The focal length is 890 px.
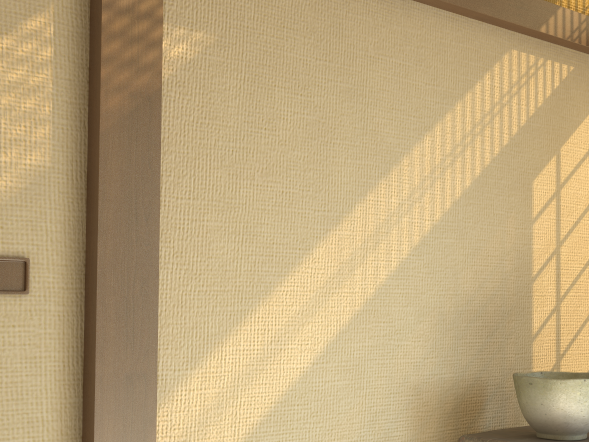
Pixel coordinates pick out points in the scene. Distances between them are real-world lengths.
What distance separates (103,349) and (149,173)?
52 cm

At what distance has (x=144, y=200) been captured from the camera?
102 inches

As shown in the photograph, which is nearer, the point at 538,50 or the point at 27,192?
the point at 27,192

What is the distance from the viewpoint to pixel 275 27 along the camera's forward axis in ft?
9.86

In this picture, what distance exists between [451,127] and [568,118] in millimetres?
755

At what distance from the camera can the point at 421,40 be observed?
11.2ft

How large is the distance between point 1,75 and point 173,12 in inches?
22.7

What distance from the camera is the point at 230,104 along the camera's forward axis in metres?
2.88

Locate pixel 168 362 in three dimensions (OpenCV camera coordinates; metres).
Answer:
(-0.38, 0.43, 2.69)

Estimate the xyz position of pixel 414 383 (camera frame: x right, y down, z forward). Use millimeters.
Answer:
(448, 608, 3268)

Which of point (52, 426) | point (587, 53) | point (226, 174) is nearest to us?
point (52, 426)

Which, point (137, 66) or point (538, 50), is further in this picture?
point (538, 50)

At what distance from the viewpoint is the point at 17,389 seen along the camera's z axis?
243cm

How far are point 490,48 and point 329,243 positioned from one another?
1.18 meters

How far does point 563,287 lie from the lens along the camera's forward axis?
382 cm

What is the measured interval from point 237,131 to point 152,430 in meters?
0.98

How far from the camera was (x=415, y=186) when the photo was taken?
10.9 ft

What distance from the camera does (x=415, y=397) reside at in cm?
326

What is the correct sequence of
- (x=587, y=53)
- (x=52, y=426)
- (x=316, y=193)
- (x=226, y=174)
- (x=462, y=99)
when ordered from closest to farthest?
(x=52, y=426), (x=226, y=174), (x=316, y=193), (x=462, y=99), (x=587, y=53)

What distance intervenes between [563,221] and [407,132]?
98 cm

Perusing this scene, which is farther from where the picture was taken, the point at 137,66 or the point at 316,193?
the point at 316,193

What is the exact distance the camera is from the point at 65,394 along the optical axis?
2.51 metres

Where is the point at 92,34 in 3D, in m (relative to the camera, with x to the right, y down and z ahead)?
(-0.57, -0.53, 2.61)
